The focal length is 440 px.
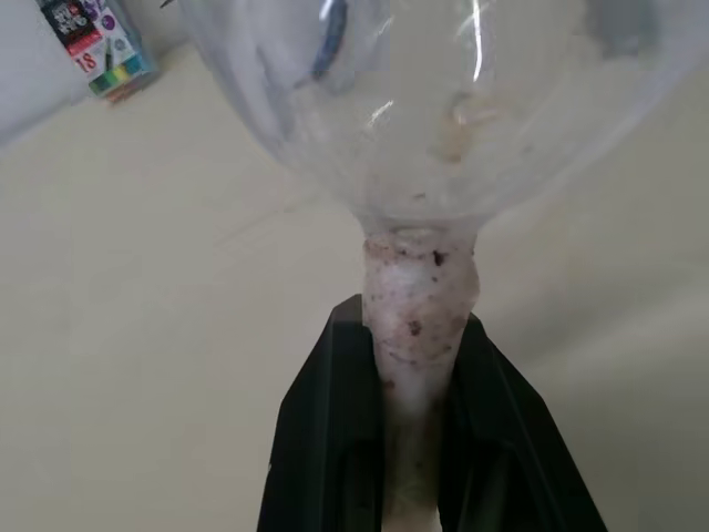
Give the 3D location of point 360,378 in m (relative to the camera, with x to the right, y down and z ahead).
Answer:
(0.002, 0.017, 0.064)

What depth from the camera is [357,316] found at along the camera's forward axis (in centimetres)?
7.6

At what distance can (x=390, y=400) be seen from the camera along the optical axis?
65mm

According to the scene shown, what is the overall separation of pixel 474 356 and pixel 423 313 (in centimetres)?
1.5

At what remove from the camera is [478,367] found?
6.8 cm

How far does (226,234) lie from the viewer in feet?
0.80

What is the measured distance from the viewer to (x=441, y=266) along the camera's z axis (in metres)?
0.06

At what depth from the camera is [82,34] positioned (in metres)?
0.43

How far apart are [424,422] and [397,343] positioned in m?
0.01

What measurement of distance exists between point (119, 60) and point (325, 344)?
0.48 meters

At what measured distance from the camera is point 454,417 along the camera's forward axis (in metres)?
0.06

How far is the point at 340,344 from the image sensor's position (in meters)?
0.07

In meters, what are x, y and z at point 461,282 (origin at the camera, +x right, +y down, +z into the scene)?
(0.016, 0.002, 0.062)

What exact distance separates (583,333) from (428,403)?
0.10m

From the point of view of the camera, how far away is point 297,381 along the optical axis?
66mm

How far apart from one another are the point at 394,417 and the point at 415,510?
0.02m

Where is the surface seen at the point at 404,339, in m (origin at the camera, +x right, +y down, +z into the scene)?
(0.008, 0.011, 0.062)
